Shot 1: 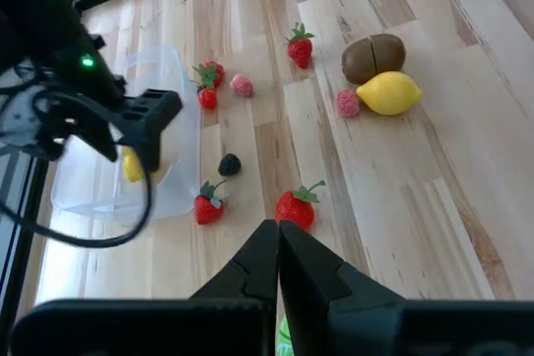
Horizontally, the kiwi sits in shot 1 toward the right.
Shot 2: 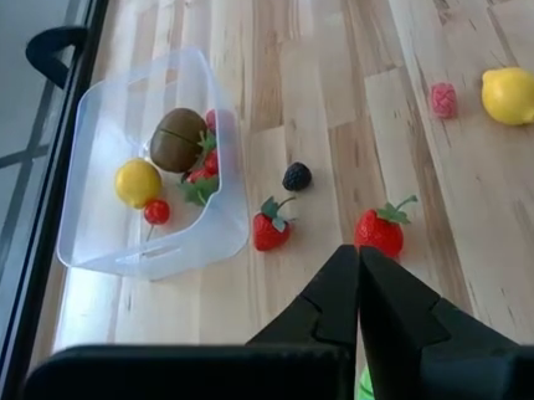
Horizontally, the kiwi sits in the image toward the left.
